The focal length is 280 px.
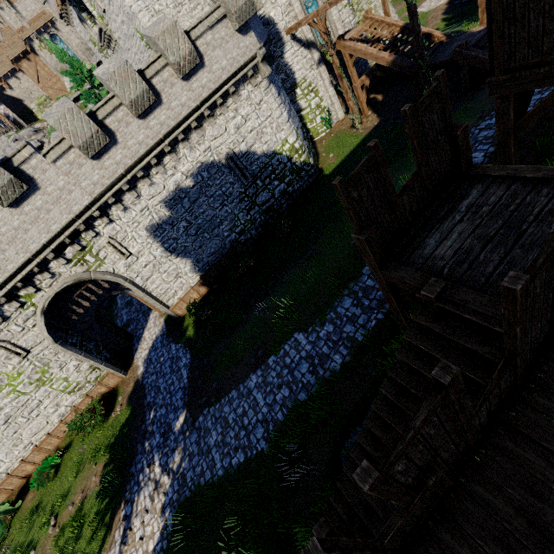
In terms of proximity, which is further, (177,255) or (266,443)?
(177,255)

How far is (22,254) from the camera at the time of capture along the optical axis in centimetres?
1307

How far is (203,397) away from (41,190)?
12.1 metres

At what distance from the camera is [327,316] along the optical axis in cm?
1046

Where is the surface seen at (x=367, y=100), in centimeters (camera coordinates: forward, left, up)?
(2336, -763, 1486)

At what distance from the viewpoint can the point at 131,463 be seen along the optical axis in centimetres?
1323

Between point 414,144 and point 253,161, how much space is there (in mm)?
14248

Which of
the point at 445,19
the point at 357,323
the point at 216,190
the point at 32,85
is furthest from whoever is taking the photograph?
the point at 32,85

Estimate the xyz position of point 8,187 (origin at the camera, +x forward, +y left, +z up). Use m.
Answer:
(11.73, 11.39, 3.80)

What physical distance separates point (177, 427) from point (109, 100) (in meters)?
15.6

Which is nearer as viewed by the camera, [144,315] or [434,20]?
[144,315]

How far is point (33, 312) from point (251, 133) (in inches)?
621

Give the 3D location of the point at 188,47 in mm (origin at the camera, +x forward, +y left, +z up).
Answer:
(13289, 4257, 11026)

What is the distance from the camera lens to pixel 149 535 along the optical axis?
10500mm

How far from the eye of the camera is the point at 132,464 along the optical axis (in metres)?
13.2

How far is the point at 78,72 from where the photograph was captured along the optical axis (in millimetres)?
28219

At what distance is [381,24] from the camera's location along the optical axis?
63.6 feet

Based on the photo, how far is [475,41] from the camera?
15016 mm

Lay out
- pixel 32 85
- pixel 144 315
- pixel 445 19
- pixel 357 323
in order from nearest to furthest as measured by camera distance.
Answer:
1. pixel 357 323
2. pixel 144 315
3. pixel 445 19
4. pixel 32 85

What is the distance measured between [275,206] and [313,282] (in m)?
9.52

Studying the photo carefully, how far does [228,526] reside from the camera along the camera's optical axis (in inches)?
352

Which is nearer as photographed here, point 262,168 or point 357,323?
point 357,323

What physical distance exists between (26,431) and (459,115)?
99.1 feet
